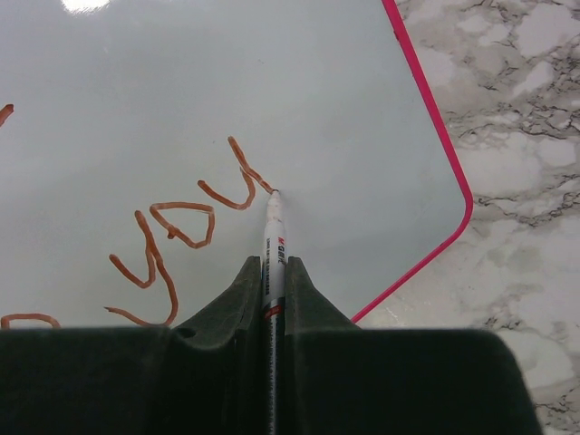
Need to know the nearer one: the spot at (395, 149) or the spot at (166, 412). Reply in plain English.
It looks like the spot at (166, 412) is nearer.

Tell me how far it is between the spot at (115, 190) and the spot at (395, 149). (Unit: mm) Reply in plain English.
About 153 mm, straight-line.

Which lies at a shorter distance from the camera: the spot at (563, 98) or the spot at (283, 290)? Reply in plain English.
Should be the spot at (283, 290).

